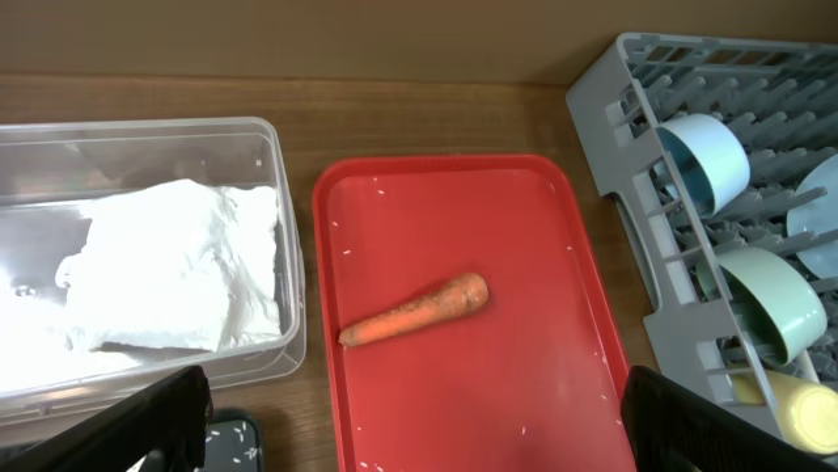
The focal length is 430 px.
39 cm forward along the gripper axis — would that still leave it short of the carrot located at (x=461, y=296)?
Nope.

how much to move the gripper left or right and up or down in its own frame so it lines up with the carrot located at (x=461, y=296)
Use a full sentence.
To line the gripper up with the carrot located at (x=461, y=296) in its own frame, it should move 3.9 cm right and 15.2 cm down.

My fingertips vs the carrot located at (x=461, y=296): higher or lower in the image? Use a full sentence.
The fingertips are lower in the image.

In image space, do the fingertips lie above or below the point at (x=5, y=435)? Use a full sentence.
In the image, the fingertips are above the point at (x=5, y=435).

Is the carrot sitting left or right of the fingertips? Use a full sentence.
The lateral correction needed for the carrot is to the right.

